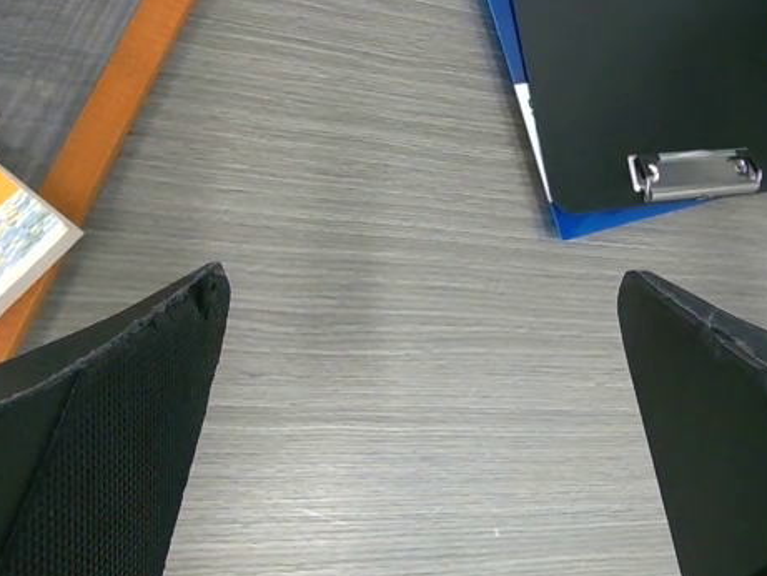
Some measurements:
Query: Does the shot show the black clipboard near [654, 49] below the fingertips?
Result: no
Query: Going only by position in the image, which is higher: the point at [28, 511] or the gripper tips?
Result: the gripper tips
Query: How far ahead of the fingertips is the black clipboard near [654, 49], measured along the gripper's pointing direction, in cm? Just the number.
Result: 26.1
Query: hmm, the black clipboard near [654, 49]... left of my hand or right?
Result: right
